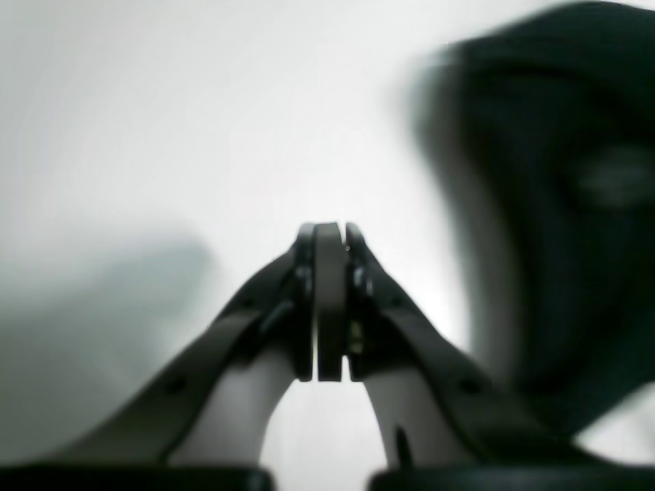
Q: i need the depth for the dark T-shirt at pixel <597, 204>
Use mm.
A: Roughly 183 mm.
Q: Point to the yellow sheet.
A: This photo doesn't show any yellow sheet.
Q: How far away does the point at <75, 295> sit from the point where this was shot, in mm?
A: 149 mm from the camera.
